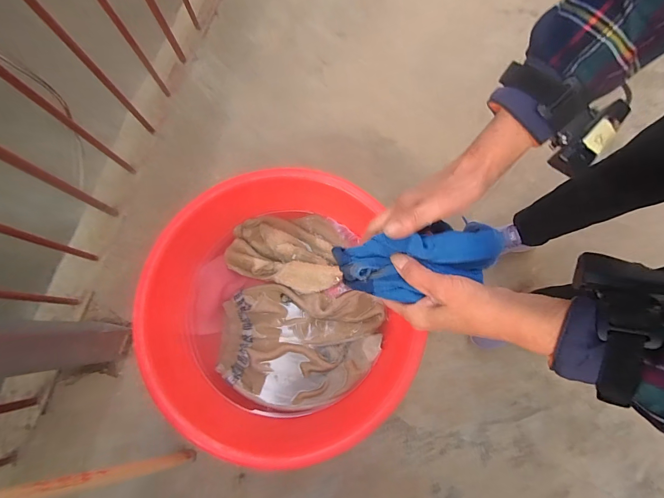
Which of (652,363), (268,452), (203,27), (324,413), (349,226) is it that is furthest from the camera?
(203,27)

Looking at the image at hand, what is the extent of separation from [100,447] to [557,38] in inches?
45.40

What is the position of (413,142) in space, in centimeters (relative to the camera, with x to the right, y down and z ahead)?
(24.4, -31.9, 105.1)

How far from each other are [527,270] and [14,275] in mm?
1527

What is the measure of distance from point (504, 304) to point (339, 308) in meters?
0.635

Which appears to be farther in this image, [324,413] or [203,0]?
[203,0]

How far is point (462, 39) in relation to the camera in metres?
1.135

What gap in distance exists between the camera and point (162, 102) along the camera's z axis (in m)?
1.005

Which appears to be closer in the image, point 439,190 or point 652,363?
point 652,363

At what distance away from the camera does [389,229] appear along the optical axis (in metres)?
0.331

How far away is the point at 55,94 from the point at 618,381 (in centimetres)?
92.7

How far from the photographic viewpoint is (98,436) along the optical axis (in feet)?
2.861

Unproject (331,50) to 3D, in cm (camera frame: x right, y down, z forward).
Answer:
(-0.1, -63.5, 112.6)

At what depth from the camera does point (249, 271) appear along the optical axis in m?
0.925

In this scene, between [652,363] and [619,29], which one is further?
[619,29]

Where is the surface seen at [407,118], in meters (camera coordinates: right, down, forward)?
(0.229, -0.397, 1.077)

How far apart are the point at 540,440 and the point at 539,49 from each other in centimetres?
96.4

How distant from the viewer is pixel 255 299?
0.906 meters

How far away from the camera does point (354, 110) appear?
1088mm

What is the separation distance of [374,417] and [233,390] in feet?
1.178

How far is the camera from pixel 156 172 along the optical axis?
95.7 cm

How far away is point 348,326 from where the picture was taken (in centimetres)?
90.5

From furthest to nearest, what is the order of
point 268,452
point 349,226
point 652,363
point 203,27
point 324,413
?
point 203,27 → point 349,226 → point 324,413 → point 268,452 → point 652,363
